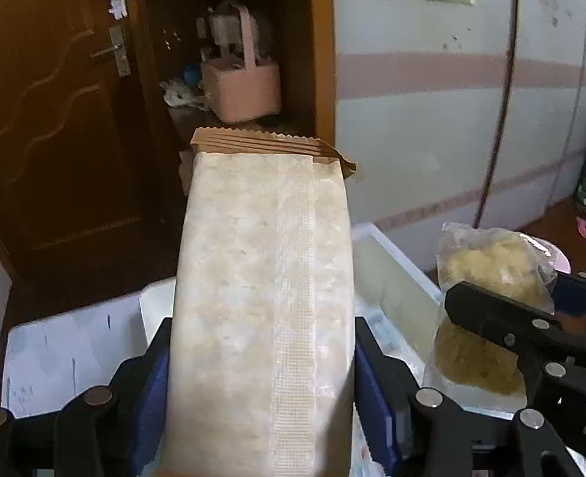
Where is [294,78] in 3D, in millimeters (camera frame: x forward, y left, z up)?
(839, -9, 392)

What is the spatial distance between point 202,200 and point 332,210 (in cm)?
4.3

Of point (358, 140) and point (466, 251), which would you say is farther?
point (358, 140)

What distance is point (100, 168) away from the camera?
1.28m

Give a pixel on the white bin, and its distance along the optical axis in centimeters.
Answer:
[386, 260], 46.5 centimeters

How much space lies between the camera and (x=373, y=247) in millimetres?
484

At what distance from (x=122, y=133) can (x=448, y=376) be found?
139.0 centimetres

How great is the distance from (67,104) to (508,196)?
1.86 m

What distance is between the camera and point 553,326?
0.10 meters

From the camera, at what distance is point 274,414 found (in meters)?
0.09

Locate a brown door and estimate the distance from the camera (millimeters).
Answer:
[24, 69], 928 millimeters

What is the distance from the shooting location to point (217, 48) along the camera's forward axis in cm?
114.5

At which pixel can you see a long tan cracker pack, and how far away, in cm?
(261,307), 10.2 cm

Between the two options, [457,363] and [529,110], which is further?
[529,110]

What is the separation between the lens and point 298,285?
10.7 cm

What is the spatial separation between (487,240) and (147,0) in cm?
129.7

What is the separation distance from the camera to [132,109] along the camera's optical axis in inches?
47.55

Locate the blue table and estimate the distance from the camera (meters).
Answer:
(65,355), 0.426 meters

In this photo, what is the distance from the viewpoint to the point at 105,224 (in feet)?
4.67

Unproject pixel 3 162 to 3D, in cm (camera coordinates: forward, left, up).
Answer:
(106.9, 111.1, 29.6)

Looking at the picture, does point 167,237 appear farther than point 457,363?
Yes
